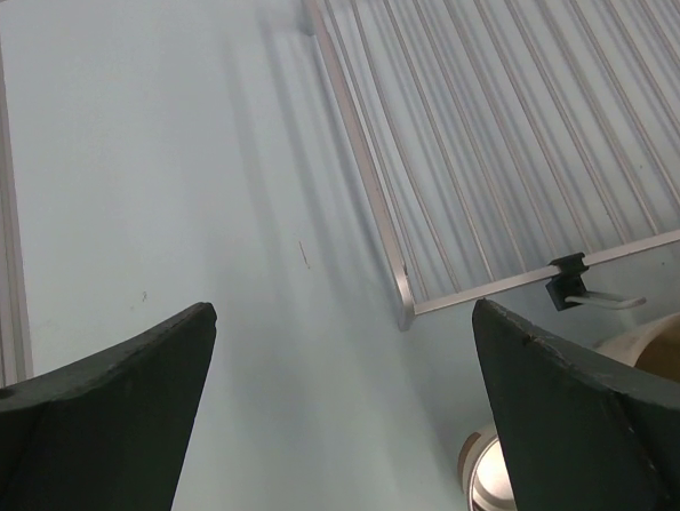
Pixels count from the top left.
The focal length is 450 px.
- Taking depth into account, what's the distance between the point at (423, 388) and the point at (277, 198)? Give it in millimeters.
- About 191 mm
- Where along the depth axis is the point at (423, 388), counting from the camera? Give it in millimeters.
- About 323 mm
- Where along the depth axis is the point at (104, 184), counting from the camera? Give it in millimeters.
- About 399 mm
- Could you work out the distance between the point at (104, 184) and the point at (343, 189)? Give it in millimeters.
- About 214 mm
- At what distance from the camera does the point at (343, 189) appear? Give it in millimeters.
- About 372 mm
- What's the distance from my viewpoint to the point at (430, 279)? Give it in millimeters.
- About 344 mm
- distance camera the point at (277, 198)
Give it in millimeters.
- About 376 mm
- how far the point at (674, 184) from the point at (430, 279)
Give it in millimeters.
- About 208 mm
